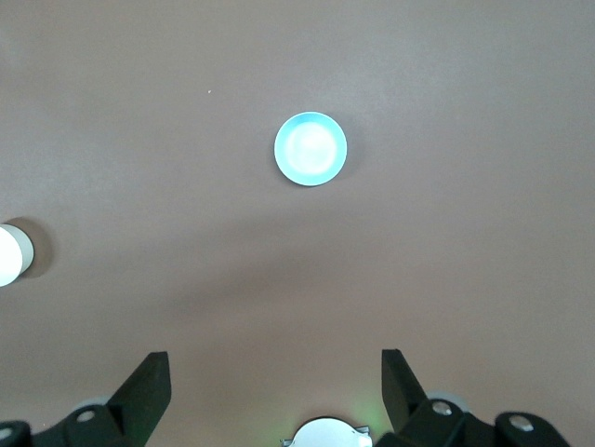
Q1. Point to the blue bowl, then give the depth in metres. Not visible? Then just say "NOT_FOUND".
A1. (310,149), 0.628 meters

